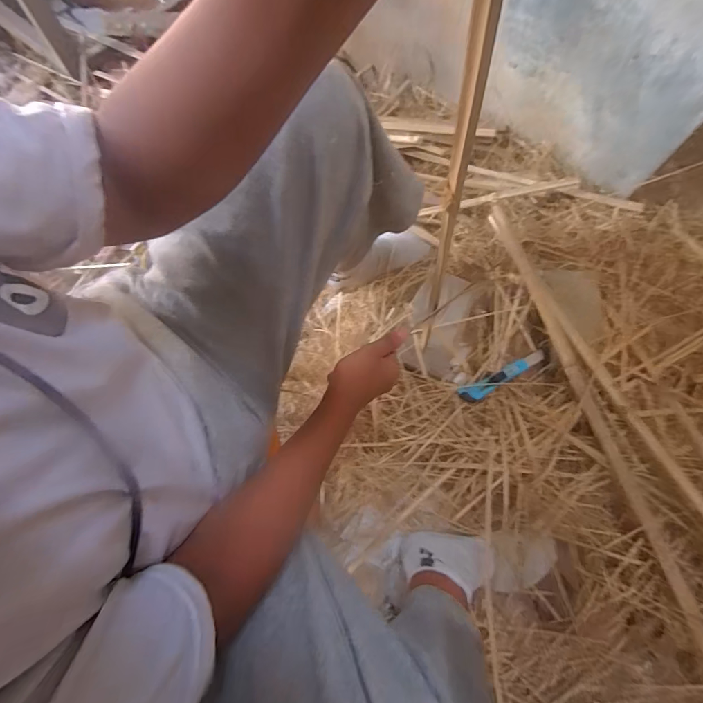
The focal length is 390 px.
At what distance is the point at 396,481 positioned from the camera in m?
0.689

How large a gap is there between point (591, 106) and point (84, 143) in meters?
0.865

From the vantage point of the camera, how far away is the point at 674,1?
561mm

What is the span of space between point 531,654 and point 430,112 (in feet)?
3.561

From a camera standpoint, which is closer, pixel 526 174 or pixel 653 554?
pixel 653 554

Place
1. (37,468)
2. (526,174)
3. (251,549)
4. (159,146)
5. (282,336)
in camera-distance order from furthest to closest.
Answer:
1. (526,174)
2. (282,336)
3. (251,549)
4. (159,146)
5. (37,468)

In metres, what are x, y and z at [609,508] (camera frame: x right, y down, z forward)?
(0.433, 0.262, 0.656)

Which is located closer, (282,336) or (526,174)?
(282,336)

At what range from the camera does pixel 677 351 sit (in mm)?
711

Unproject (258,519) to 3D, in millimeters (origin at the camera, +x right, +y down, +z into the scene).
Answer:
(-87, 157, 365)

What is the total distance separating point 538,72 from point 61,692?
102.2cm

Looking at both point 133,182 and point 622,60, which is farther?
point 622,60

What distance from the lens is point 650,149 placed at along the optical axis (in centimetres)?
72.8

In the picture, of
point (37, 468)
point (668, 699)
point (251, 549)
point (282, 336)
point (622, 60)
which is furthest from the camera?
point (622, 60)

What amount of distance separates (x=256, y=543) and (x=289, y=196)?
32.3cm

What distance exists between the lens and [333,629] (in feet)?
1.118

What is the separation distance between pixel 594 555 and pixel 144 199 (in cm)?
79.9

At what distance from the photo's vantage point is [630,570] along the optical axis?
625mm

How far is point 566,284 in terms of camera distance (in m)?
0.761

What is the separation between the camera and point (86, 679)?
17.6 cm

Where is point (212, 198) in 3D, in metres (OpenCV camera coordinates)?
(-0.099, -0.108, 0.278)

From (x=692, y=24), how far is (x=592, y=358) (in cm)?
51.0

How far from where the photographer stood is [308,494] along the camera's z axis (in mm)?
394
